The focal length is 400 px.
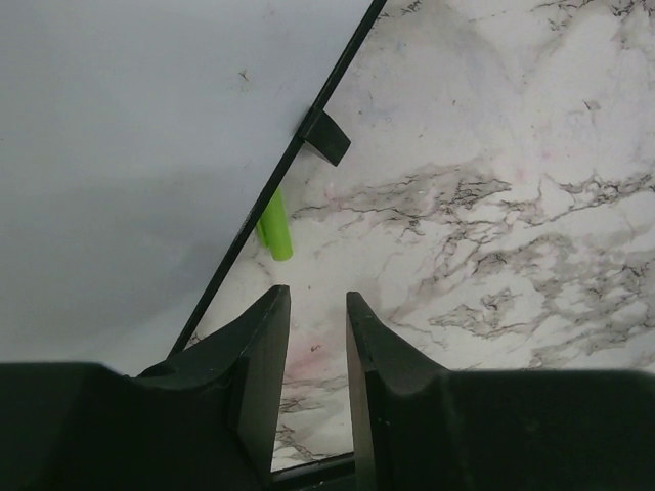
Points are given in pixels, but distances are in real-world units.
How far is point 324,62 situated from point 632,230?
0.283 metres

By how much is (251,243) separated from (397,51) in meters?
0.117

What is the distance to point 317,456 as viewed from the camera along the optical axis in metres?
0.296

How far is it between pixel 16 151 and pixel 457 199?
20.6cm

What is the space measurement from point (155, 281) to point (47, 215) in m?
0.047

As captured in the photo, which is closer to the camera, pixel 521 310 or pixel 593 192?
pixel 593 192

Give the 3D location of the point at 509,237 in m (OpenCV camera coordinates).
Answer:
(0.118, -0.008, 0.263)

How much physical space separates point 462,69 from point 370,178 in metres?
0.071

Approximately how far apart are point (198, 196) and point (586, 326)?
0.336 meters

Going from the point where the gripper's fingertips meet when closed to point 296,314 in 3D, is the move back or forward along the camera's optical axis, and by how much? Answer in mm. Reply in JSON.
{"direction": "forward", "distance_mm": 85}

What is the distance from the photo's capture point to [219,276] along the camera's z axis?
0.175m

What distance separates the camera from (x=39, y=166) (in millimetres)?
112

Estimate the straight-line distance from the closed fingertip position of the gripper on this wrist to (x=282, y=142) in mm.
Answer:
63

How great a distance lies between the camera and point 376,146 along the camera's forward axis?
20.5cm

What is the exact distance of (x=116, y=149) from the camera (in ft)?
0.408

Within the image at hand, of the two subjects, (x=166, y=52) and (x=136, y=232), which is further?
(x=136, y=232)

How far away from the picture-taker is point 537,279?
0.290m

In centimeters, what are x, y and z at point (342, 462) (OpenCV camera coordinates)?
(0.9, 16.5, 30.9)

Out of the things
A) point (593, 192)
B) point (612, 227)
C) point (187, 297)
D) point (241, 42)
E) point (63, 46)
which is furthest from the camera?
point (612, 227)

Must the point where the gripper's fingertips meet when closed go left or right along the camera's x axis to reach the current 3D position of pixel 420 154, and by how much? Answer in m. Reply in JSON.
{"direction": "right", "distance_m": 0.055}

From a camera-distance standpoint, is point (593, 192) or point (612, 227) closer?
point (593, 192)

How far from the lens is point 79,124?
11.3 centimetres

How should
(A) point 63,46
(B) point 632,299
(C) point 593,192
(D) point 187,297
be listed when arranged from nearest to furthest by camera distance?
1. (A) point 63,46
2. (D) point 187,297
3. (C) point 593,192
4. (B) point 632,299

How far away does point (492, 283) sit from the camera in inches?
10.88

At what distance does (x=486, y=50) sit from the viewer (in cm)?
20.2

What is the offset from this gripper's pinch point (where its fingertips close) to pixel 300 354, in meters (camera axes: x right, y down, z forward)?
(-0.012, 0.046, 0.099)

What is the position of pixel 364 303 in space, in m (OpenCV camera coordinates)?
(0.011, 0.016, 0.123)
